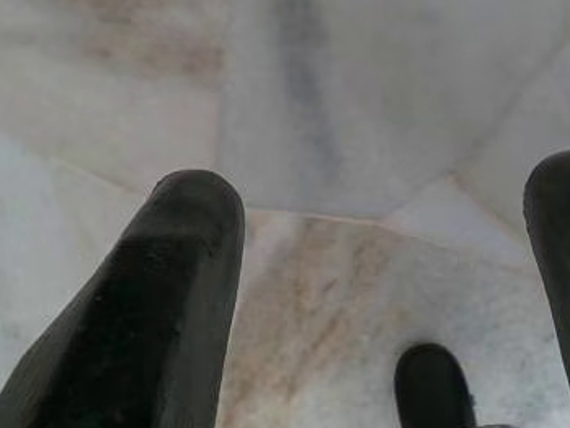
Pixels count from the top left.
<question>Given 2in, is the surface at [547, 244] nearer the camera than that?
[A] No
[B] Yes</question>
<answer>[A]</answer>
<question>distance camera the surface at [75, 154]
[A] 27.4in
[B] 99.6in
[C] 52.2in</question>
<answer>[A]</answer>
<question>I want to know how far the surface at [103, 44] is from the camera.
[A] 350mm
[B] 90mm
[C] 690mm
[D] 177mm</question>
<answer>[C]</answer>
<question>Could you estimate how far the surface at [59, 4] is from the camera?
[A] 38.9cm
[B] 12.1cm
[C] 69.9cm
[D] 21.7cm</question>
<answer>[C]</answer>
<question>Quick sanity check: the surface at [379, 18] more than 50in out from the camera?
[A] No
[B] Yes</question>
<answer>[A]</answer>
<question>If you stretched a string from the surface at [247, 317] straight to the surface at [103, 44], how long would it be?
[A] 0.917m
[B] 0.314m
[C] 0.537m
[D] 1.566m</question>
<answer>[B]</answer>
